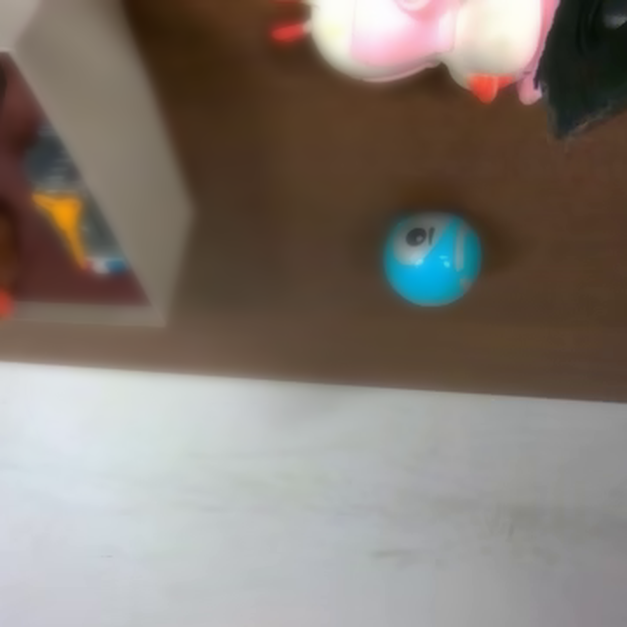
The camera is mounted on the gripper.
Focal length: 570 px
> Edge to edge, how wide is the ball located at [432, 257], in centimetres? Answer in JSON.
{"estimate_cm": 5.8}
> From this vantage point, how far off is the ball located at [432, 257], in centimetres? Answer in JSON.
{"estimate_cm": 33.0}
